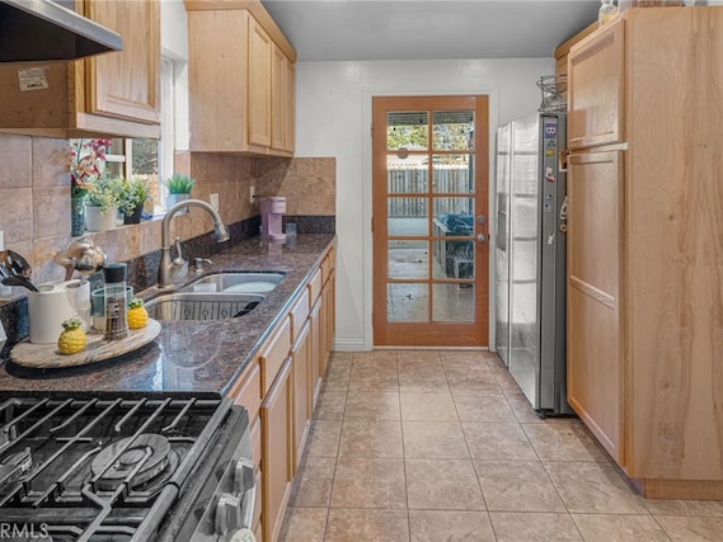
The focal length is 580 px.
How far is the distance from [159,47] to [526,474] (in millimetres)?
2248

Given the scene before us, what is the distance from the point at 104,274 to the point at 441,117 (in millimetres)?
3341

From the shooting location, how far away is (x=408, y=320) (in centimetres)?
458

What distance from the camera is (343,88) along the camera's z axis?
439cm

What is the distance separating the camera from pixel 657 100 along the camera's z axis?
88.1 inches

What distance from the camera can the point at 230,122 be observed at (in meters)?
2.97

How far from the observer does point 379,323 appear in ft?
15.0

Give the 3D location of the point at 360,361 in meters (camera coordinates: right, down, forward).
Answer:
(-0.01, 0.67, 4.28)

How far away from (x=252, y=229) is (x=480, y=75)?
6.78 ft

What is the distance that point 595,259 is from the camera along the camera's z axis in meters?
2.63

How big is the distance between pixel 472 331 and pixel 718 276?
2.38 metres

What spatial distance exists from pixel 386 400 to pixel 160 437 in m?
2.58

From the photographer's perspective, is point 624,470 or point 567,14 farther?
point 567,14

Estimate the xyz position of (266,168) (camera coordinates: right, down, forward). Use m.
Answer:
(-0.75, -0.81, 4.51)

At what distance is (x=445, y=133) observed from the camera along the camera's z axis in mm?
4408

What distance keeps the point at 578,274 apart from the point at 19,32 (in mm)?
2515

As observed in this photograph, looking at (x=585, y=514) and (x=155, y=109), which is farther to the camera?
(x=585, y=514)

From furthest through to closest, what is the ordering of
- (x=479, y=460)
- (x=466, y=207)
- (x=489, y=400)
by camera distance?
(x=466, y=207) → (x=489, y=400) → (x=479, y=460)

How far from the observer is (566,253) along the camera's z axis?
3.13 meters

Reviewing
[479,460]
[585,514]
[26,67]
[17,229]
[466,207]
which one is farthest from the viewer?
[466,207]

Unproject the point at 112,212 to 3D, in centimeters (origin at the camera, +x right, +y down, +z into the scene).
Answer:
(-89, -21, 205)

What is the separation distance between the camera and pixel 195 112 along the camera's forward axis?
117 inches

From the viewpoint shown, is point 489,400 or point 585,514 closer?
point 585,514
